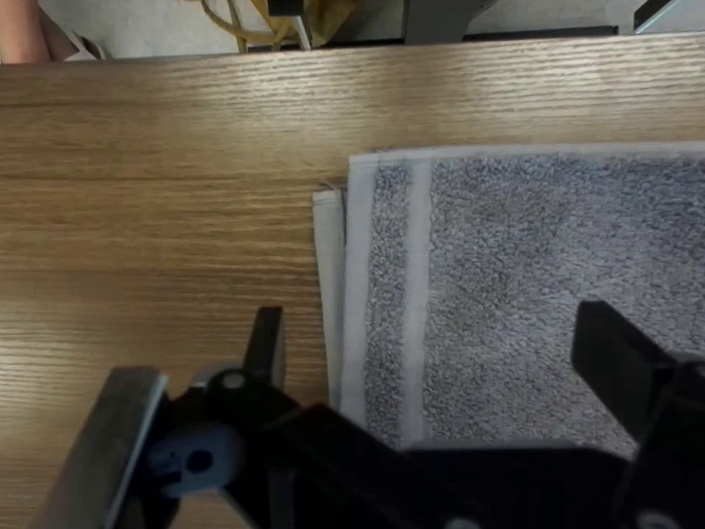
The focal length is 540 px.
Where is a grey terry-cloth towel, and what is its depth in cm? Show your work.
Pixel: (512, 230)
Opposite edges: (544, 439), (554, 145)
Apparent span = √((554 − 544)² + (439 − 145)²) = 294 px
True span ≈ 13.8 cm
Distance from the camera = focal length × true span / apparent span = 540 × 13.8 / 294 = 25.3 cm
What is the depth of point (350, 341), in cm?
26.5
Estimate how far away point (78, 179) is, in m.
0.29
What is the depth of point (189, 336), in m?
0.29
